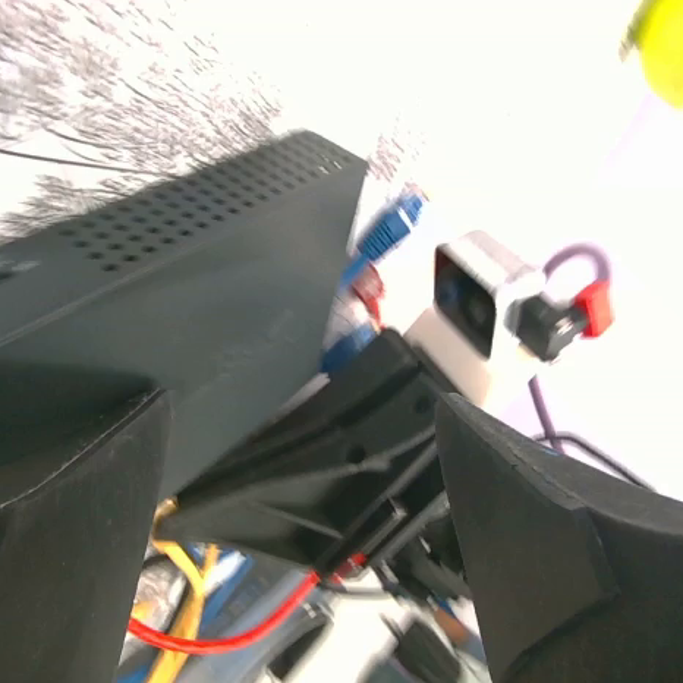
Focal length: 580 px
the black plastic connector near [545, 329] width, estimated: 0.023 meters
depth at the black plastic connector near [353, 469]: 0.223 meters
